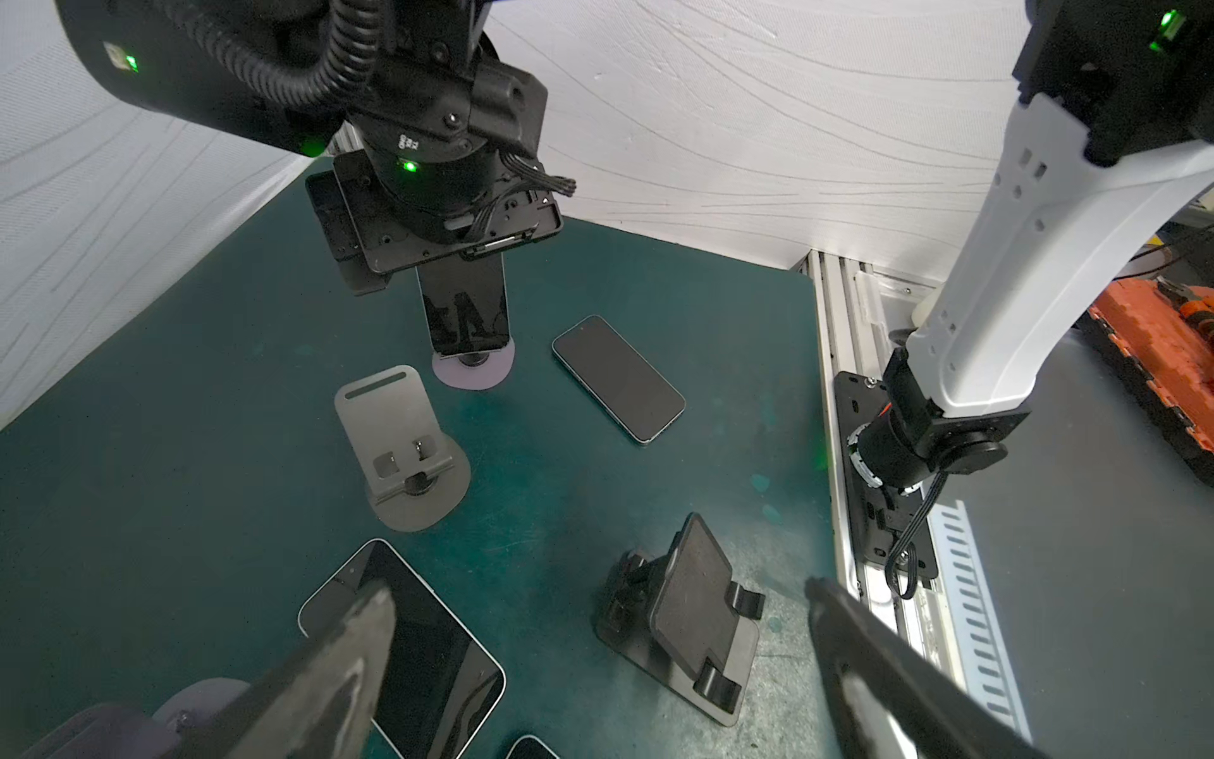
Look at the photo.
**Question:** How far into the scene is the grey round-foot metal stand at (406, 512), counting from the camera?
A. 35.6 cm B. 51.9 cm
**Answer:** A

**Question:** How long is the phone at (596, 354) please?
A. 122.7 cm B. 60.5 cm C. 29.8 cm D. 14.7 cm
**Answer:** D

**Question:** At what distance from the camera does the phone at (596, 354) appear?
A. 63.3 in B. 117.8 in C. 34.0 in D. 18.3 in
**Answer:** D

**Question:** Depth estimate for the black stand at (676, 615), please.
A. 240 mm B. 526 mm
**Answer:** A

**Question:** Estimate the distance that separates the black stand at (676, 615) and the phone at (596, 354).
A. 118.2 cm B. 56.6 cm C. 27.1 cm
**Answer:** C

